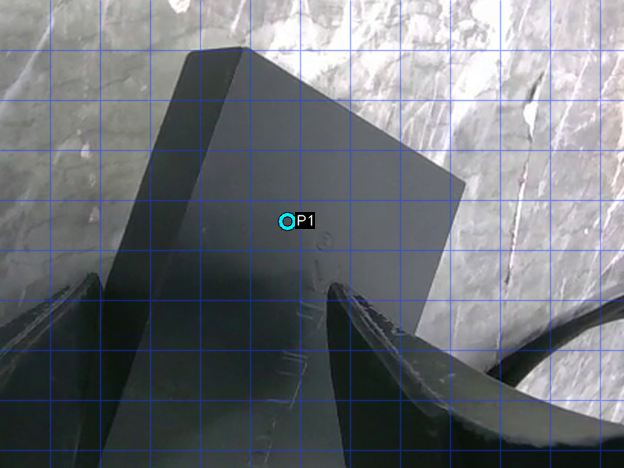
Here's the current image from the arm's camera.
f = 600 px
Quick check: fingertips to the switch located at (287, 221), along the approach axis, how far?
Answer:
The switch located at (287, 221) is 0.6 inches ahead.
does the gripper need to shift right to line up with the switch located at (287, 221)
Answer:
Yep.
